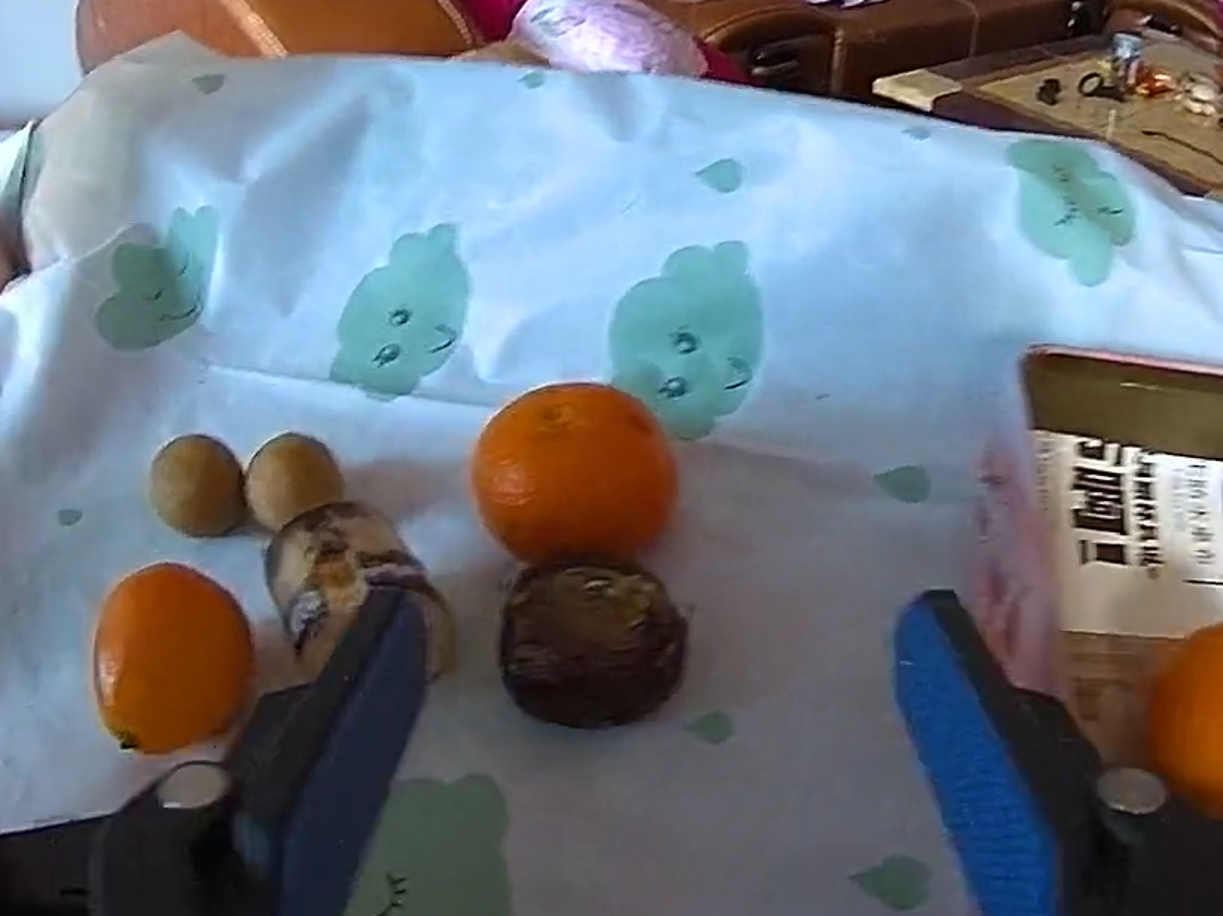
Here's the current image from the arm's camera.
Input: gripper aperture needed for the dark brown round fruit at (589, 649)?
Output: Approx. 3.6 cm
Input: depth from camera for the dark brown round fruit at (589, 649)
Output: Approx. 16.8 cm
